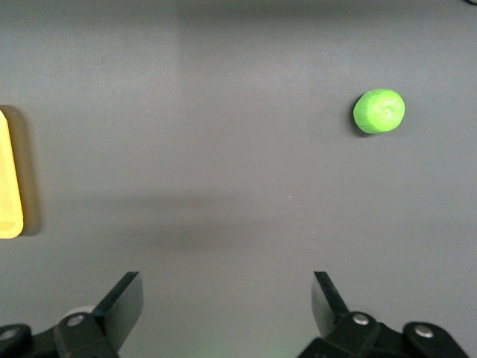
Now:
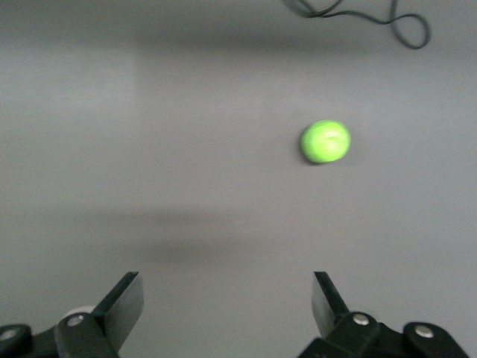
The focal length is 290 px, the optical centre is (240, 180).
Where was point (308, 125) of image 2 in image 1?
[361, 94]
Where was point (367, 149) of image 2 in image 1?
[420, 117]
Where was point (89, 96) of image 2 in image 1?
[132, 76]
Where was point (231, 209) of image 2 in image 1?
[279, 185]
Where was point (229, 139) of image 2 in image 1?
[277, 113]
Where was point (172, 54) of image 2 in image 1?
[215, 26]
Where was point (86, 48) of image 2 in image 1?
[127, 25]
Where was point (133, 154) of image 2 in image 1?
[179, 133]
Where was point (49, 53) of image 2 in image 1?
[89, 33]
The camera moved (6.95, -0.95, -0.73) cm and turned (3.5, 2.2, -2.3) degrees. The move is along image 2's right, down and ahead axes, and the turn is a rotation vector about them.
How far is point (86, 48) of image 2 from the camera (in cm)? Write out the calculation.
Same point in image 1: (127, 25)
Lens distortion: small
Without the rotation = (127, 25) rotated by (-3.5, -2.2, 2.3) degrees = (124, 40)
Shift in x = 124 - 86 = 38 px
Pixels from centre = 124 - 240 = -116 px
Depth = (focal length * move right - pixels from centre * move ahead) / shift = (290 * 6.95 - (-116) * (-0.73)) / 38 = (2015.5 - 84.68) / 38 = 1930.82 / 38 = 50.8 cm
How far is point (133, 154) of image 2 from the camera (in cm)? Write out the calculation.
Same point in image 1: (179, 133)
Lens distortion: small
Without the rotation = (179, 133) rotated by (-3.5, -2.2, 2.3) degrees = (169, 148)
Shift in x = 169 - 133 = 36 px
Pixels from centre = 169 - 240 = -71 px
Depth = (focal length * move right - pixels from centre * move ahead) / shift = (290 * 6.95 - (-71) * (-0.73)) / 36 = (2015.5 - 51.83) / 36 = 1963.67 / 36 = 54.5 cm
